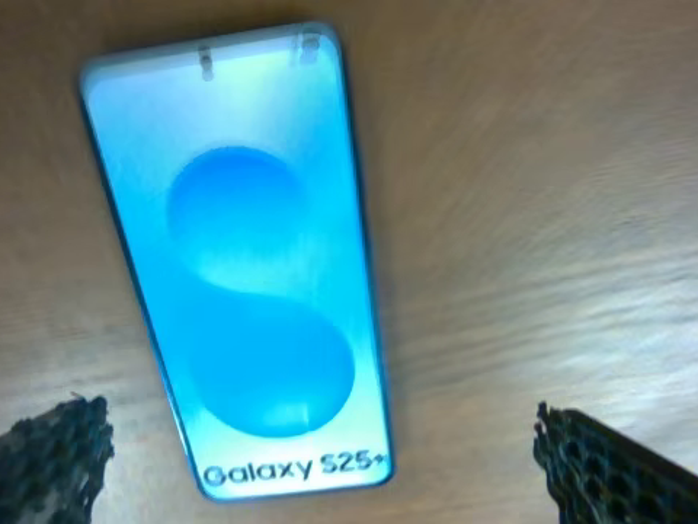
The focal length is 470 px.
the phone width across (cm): 7.7
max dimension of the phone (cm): 16.3
